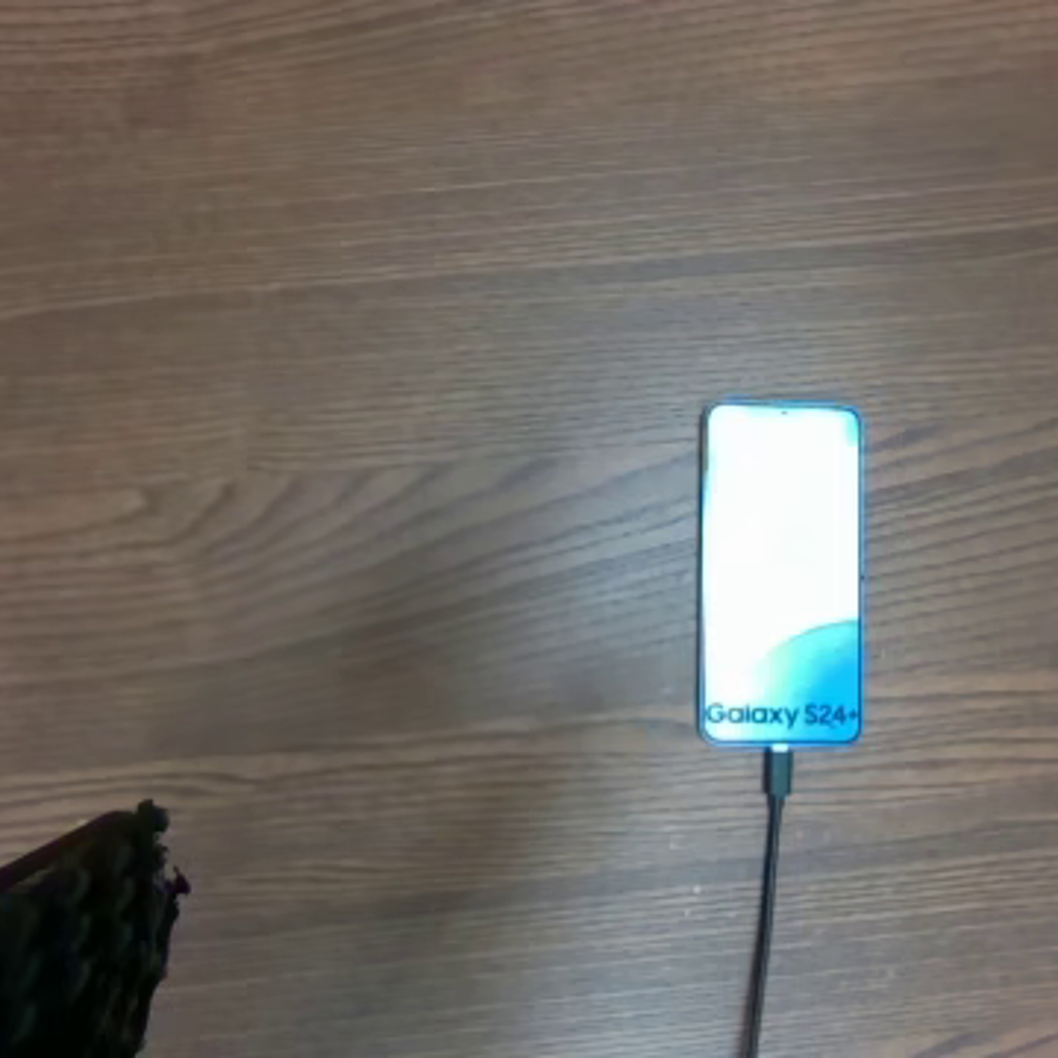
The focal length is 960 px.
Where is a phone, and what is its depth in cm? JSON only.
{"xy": [783, 451], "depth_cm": 44.9}
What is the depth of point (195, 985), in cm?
41.6
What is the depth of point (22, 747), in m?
0.420
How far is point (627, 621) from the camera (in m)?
0.445
